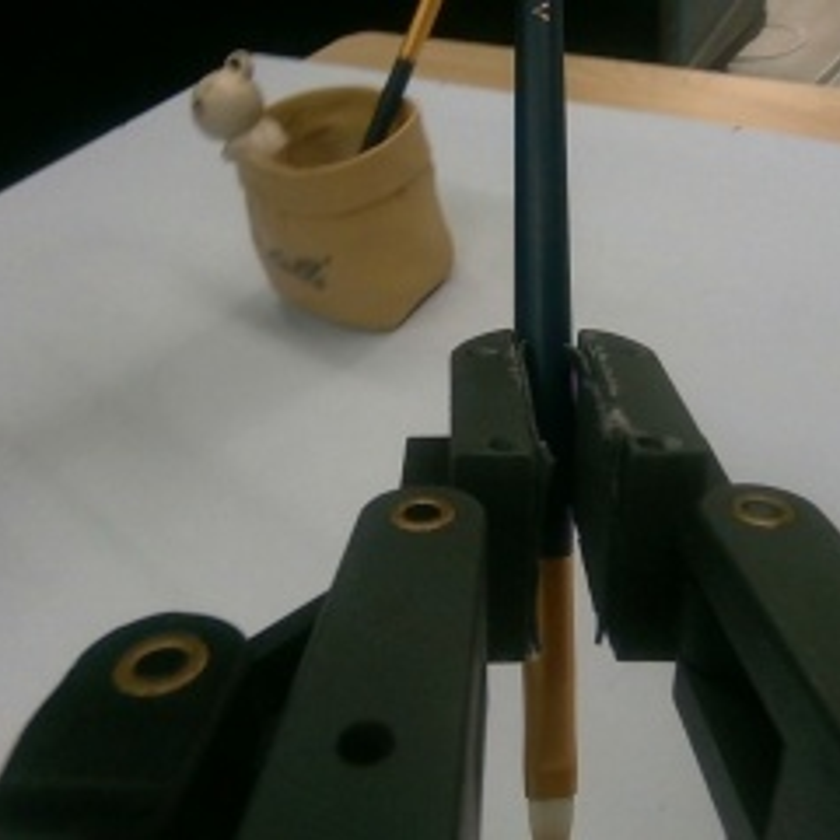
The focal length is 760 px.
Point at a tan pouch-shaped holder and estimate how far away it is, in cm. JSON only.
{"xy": [351, 239], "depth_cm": 28.9}
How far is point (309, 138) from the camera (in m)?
0.321
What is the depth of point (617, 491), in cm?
7.8
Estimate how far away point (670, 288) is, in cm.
31.1
